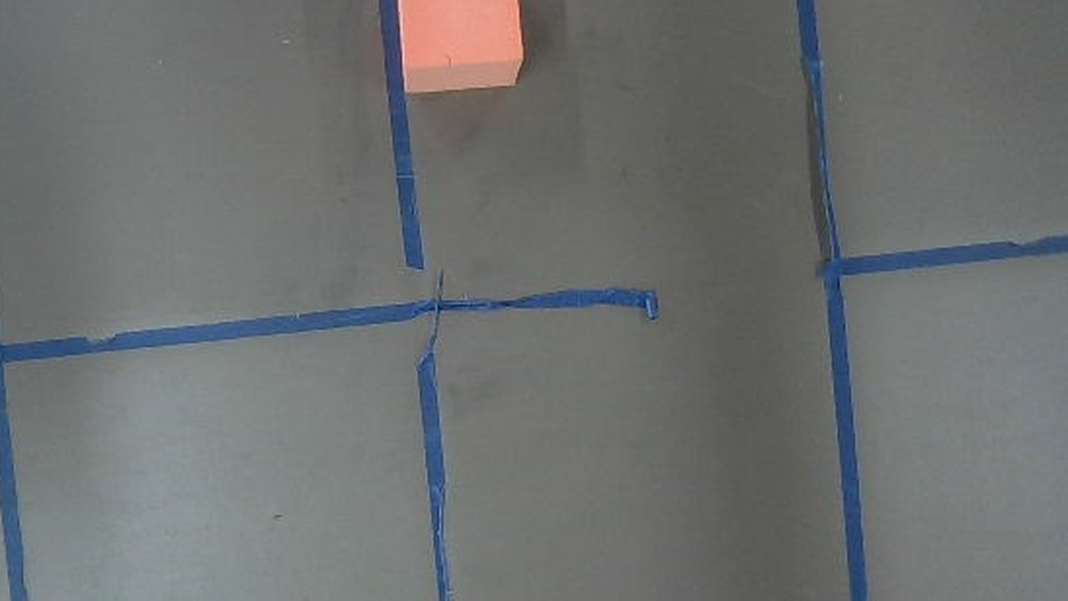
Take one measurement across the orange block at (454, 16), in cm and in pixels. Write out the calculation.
True size ≈ 6.1 cm
Edge pixels: (399, 21), (519, 12)
Size in the image = √((519 − 399)² + (21 − 12)²) = 120 px
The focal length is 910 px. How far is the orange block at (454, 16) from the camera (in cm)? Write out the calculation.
Distance = focal length × true size / size in the image = 910 × 6.1 / 120 = 46.3 cm
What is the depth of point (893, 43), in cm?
51.9
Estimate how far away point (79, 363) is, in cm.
51.9
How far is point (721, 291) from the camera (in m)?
0.522
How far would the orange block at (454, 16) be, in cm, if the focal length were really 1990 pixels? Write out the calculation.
Distance = focal length × true size / size in the image = 1990 × 6.1 / 120 = 101.2 cm
